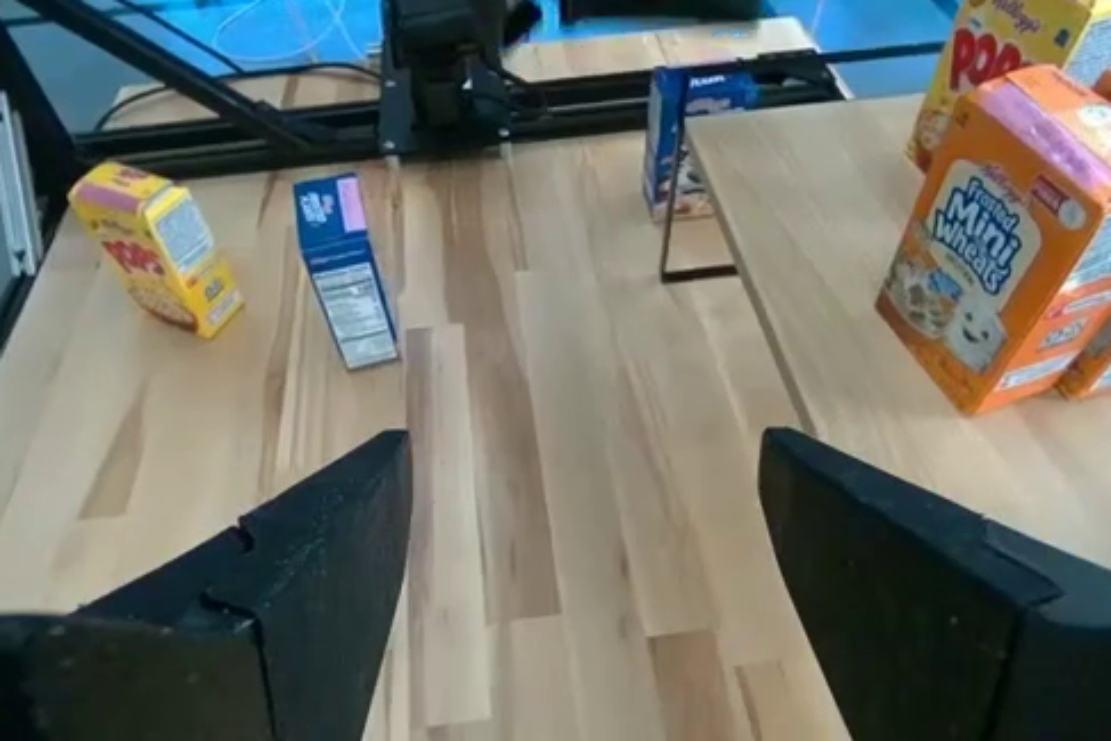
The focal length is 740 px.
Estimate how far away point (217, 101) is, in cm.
64.9
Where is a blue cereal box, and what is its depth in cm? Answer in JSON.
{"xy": [336, 247], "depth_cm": 45.6}
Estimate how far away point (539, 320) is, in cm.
56.6
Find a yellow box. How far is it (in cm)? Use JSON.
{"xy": [133, 206], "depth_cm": 48.0}
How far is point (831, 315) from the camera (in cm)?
36.1
